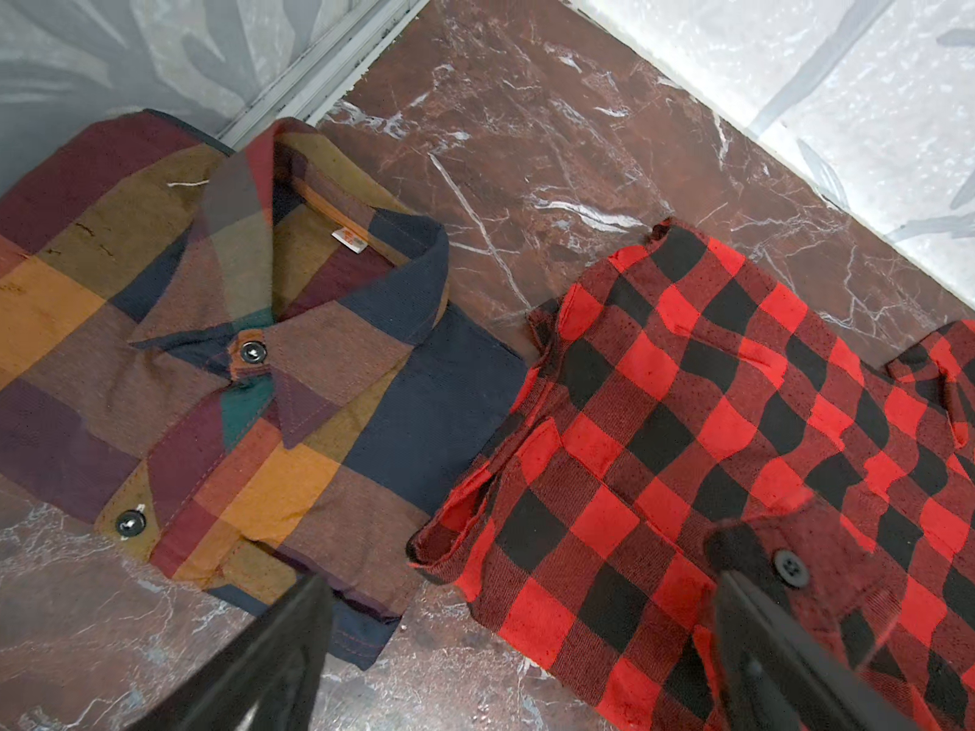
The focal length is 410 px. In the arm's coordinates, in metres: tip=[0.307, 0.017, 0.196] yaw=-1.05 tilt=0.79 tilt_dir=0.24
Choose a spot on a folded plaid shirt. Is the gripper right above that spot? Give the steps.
Folded plaid shirt: at (195, 354)
Where the gripper would land: (452, 540)
Gap right in the picture ≈ -0.142 m
Gap up in the picture ≈ 0.092 m
Picture right, in the arm's axes = (cos(yaw), sin(yaw)) = (cos(-1.05), sin(-1.05)) = (0.498, -0.867)
Picture up, in the arm's axes = (-sin(yaw), cos(yaw)) = (0.867, 0.498)
Move = gap right * picture right + gap up * picture up = -0.142 * (0.498, -0.867) + 0.092 * (0.867, 0.498) = (0.009, 0.169) m
New position = tip + move = (0.307, 0.017) + (0.009, 0.169) = (0.316, 0.186) m
Length of the move = sqrt(0.009^2 + 0.169^2) = 0.169 m
Lined up (within 0.02 m)? 0.169 >= 0.02, so no
